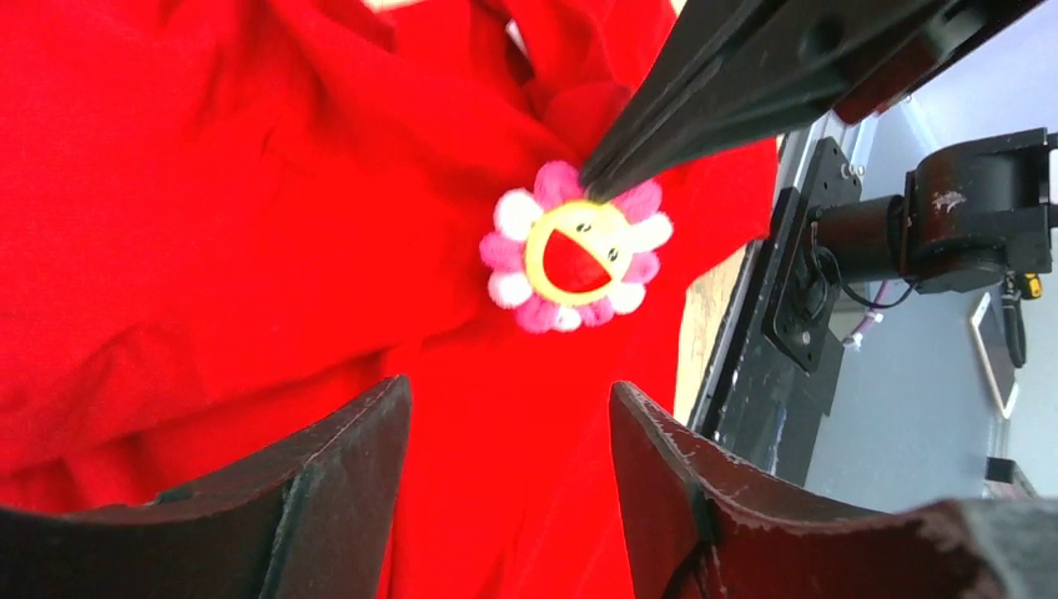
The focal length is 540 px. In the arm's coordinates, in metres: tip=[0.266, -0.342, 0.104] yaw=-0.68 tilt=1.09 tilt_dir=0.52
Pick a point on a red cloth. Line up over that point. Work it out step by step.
Red cloth: pixel (266, 152)
Spot straight below the gripper: (391, 384)
Gap right in the image: about -0.053 m
Gap up in the image: about 0.085 m
Image right, in the arm's axes = (cos(yaw), sin(yaw)) = (cos(-0.68), sin(-0.68)) = (0.778, -0.629)
Image up, in the arm's axes = (-sin(yaw), cos(yaw)) = (0.629, 0.778)
Move = gap right * image right + gap up * image up = -0.053 * (0.778, -0.629) + 0.085 * (0.629, 0.778) = (0.012, 0.099) m
New position = tip + move = (0.266, -0.342) + (0.012, 0.099) = (0.278, -0.243) m
Distance to move = sqrt(0.012^2 + 0.099^2) = 0.100 m
Lined up to begin with (within 0.02 m)? 0.100 >= 0.02, so no
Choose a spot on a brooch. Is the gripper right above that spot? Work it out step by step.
Brooch: pixel (567, 250)
Spot straight below the gripper: (391, 384)
Gap right in the image: about 0.036 m
Gap up in the image: about 0.047 m
Image right, in the arm's axes = (cos(yaw), sin(yaw)) = (cos(-0.68), sin(-0.68)) = (0.778, -0.629)
Image up, in the arm's axes = (-sin(yaw), cos(yaw)) = (0.629, 0.778)
Move = gap right * image right + gap up * image up = 0.036 * (0.778, -0.629) + 0.047 * (0.629, 0.778) = (0.058, 0.014) m
New position = tip + move = (0.266, -0.342) + (0.058, 0.014) = (0.324, -0.328) m
Distance to move = sqrt(0.058^2 + 0.014^2) = 0.060 m
Lined up (within 0.02 m)? 0.060 >= 0.02, so no
